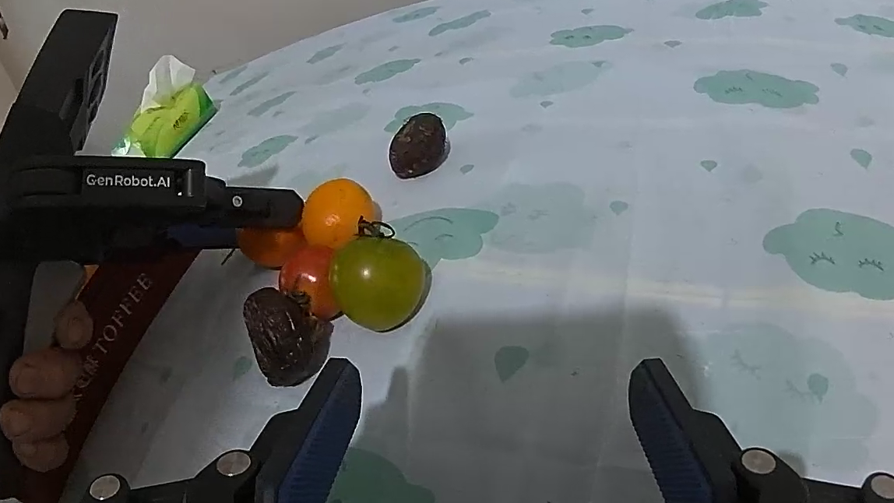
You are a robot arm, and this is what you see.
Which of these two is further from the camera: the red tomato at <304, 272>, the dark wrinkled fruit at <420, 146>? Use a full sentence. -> Between the red tomato at <304, 272> and the dark wrinkled fruit at <420, 146>, the more distant from the lens is the dark wrinkled fruit.
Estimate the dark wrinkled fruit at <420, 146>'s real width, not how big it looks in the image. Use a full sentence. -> The dark wrinkled fruit at <420, 146> is approximately 1.3 inches in width.
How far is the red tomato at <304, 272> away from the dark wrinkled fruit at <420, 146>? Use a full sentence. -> Between the red tomato at <304, 272> and the dark wrinkled fruit at <420, 146>, the distance is 3.7 inches.
